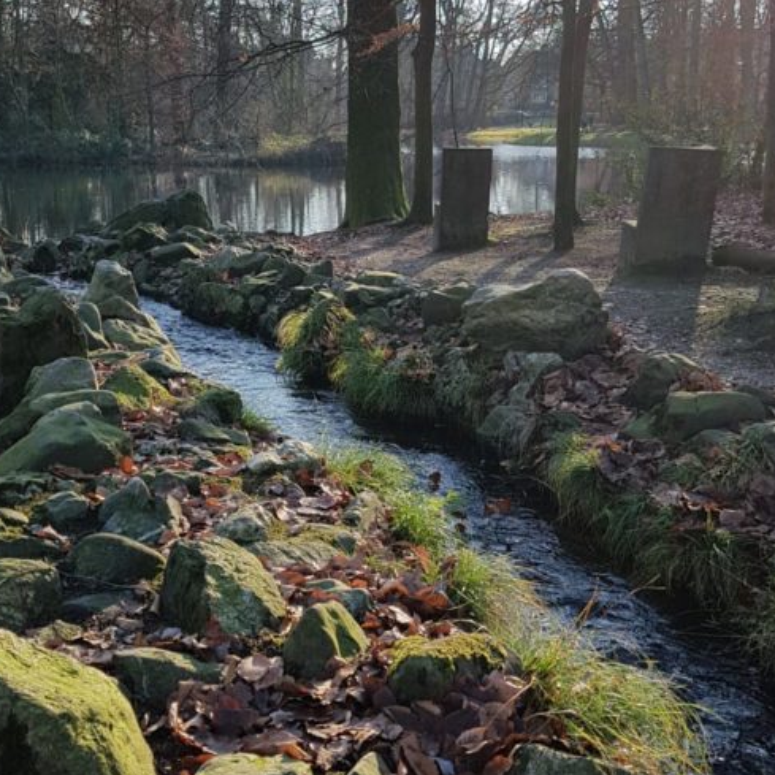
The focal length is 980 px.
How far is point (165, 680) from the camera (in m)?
3.523
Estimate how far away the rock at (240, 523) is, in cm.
485.9
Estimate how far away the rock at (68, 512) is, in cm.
503.1
